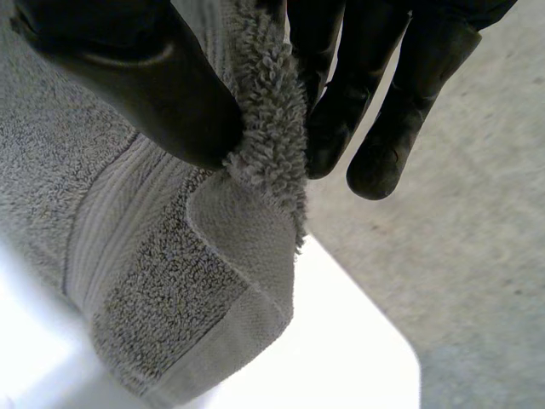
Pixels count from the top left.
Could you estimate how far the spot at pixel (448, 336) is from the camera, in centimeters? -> 61.7 centimeters.
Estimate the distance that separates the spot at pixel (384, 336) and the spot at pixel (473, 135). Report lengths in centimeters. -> 37.7 centimeters.
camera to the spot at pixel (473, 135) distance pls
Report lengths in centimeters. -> 54.5 centimeters.
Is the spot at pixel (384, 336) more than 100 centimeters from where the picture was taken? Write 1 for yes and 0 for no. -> 0
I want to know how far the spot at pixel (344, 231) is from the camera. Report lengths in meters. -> 0.665 meters.
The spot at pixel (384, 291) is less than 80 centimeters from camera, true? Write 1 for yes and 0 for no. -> 1
